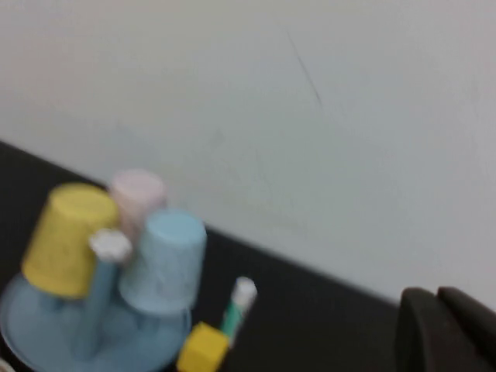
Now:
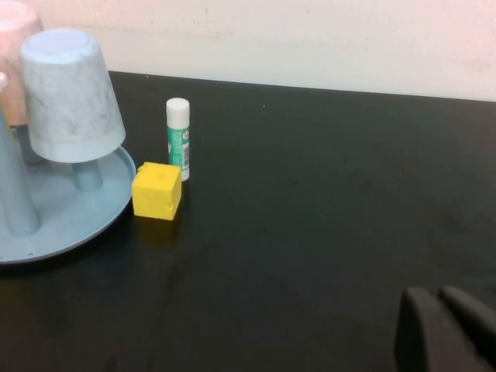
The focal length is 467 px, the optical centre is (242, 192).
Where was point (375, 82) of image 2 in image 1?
hidden
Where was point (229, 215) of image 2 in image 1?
out of view
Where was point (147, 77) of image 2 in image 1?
[220, 235]
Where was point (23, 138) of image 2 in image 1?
[115, 274]
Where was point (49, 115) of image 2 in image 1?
[147, 274]
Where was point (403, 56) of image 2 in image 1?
hidden
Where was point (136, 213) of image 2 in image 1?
[179, 367]
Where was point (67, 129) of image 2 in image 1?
[155, 288]
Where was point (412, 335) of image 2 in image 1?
on the gripper
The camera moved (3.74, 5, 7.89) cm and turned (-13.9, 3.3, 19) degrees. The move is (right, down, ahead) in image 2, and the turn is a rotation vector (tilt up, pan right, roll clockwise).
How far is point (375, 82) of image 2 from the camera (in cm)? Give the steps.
Same point in image 1: hidden, so can't triangulate
Estimated depth: about 52.6 cm
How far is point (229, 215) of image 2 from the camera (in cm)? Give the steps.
Same point in image 1: out of view, so can't triangulate
Estimated depth: about 36.2 cm
